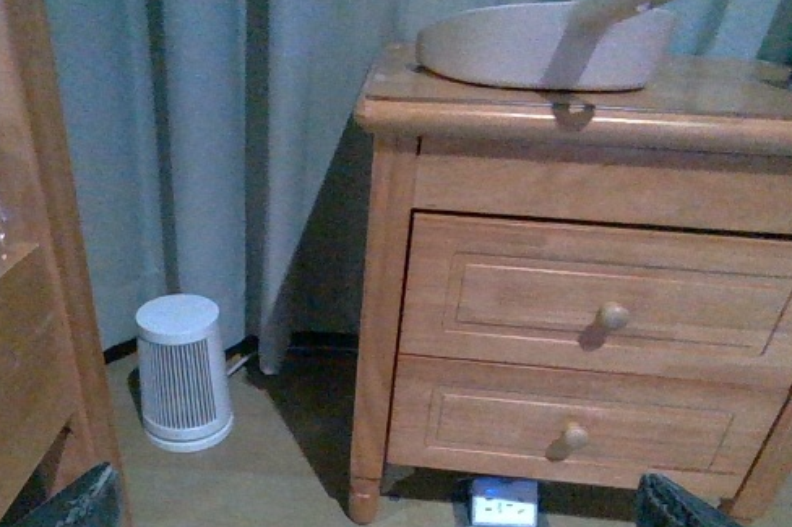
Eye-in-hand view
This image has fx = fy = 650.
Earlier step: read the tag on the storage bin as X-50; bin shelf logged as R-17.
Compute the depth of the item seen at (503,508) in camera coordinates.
Around 0.787 m.
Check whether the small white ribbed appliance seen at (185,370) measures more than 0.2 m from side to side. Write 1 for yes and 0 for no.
0
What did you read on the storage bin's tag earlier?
X-50
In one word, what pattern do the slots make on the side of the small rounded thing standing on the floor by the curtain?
Stripes
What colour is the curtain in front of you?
Pale blue-green
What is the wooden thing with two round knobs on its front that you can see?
It is a wooden cabinet with drawers, like a nightstand.
